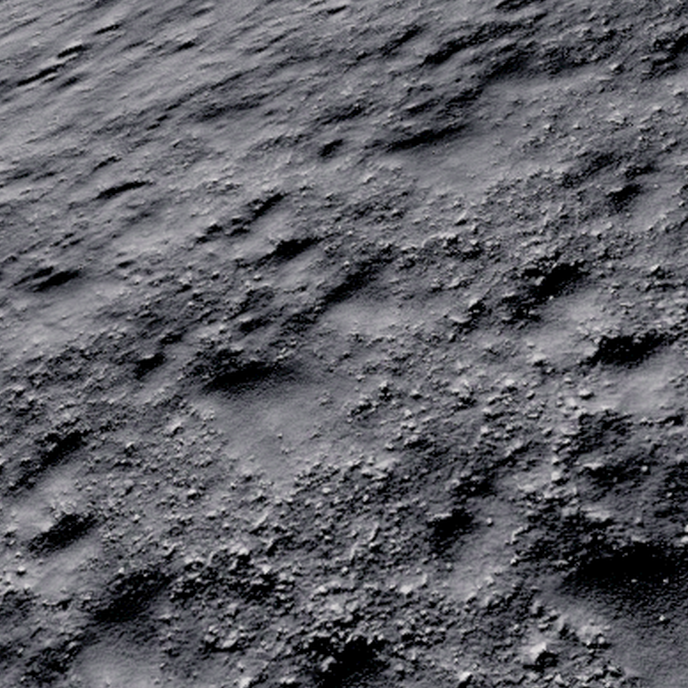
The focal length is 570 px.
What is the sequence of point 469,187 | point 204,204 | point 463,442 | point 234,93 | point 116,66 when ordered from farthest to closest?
point 116,66 → point 234,93 → point 204,204 → point 469,187 → point 463,442

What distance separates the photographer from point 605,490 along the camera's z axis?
4.66 metres

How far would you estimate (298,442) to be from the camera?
5735 millimetres

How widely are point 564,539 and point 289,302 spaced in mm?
3918

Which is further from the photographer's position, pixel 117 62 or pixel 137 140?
pixel 117 62

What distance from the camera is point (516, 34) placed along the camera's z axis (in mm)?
8476

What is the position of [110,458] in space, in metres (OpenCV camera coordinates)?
(-2.60, 1.27, 6.33)

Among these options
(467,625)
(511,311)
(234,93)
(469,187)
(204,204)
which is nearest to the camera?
(467,625)

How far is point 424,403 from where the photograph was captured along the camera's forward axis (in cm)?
556

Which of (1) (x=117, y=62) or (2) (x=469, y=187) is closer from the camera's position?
(2) (x=469, y=187)

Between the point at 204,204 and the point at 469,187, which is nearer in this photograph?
the point at 469,187

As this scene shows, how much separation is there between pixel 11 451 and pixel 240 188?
468 cm

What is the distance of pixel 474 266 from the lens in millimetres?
6319

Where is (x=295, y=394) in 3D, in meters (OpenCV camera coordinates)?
(-0.52, 0.54, 6.07)

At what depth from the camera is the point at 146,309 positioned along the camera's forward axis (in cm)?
754

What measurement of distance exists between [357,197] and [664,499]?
499cm

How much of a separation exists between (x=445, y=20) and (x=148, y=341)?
7.08 meters

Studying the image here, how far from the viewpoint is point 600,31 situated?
7.93m

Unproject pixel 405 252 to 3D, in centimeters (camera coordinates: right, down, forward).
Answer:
(73, -109, 675)

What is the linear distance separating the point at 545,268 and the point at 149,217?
5.96 m

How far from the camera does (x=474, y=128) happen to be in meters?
7.61

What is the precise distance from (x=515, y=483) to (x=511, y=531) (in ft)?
1.33

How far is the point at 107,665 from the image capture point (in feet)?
16.6
